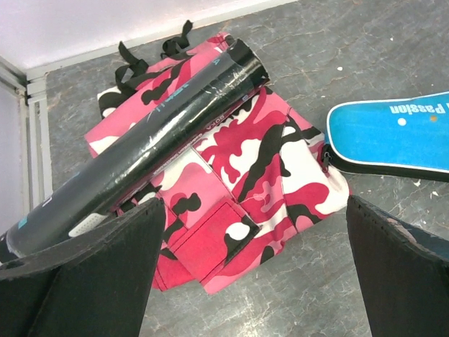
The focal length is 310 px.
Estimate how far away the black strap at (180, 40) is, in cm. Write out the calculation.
Physical size ≈ 7.3 cm
Edges: (161, 58), (192, 29)
Apparent size = √((192 − 161)² + (58 − 29)²) = 42 px
Depth = focal length × physical size / apparent size = 310 × 7.3 / 42 = 53.9 cm
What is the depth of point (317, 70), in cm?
47.8
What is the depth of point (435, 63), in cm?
46.6
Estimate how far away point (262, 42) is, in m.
0.502
